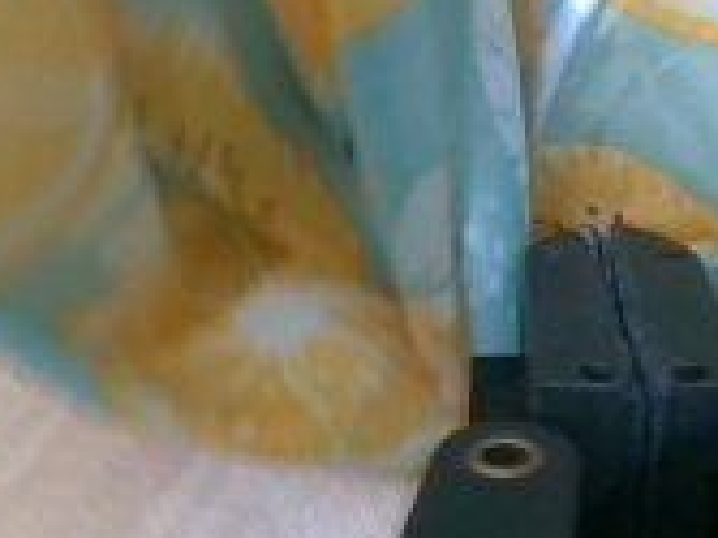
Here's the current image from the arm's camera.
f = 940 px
> So how far away from us is the surface at (685,195) in this picture? Reply in plain English.
The camera's distance to the surface at (685,195) comes out to 4.2 inches.
> The surface at (694,333) further away than the surface at (45,445)? Return a boolean.
false
> What is the depth value of the surface at (578,290)? Reply in plain English.
In this image, the depth of the surface at (578,290) is roughly 3.6 inches.
